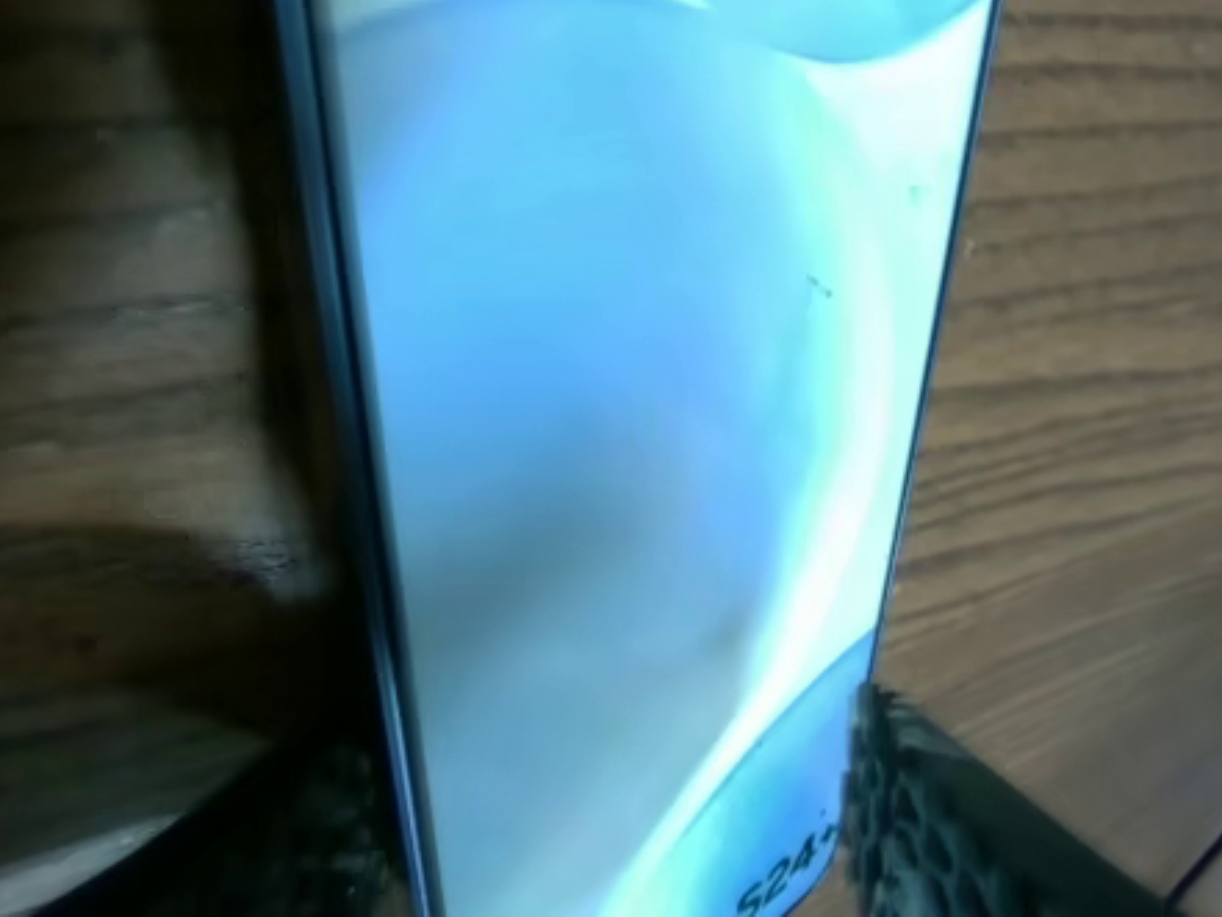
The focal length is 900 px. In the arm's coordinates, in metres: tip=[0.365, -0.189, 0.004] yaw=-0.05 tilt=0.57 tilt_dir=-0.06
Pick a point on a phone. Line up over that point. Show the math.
Phone: at (638, 112)
Spot straight below the gripper: (597, 708)
Gap right in the picture ≈ 0.004 m
Gap up in the picture ≈ 0.062 m
Picture right, in the arm's axes = (cos(yaw), sin(yaw)) = (cos(-0.05), sin(-0.05)) = (0.999, -0.050)
Picture up, in the arm's axes = (-sin(yaw), cos(yaw)) = (0.050, 0.999)
Move = gap right × picture right + gap up × picture up = 0.004 × (0.999, -0.050) + 0.062 × (0.050, 0.999) = (0.007, 0.062) m
Goal = tip + move = (0.365, -0.189) + (0.007, 0.062) = (0.372, -0.127) m
Length of the move = √(0.007² + 0.062²) = 0.062 m
Lined up before moving (within 0.02 m)? 0.062 ≥ 0.02, so no
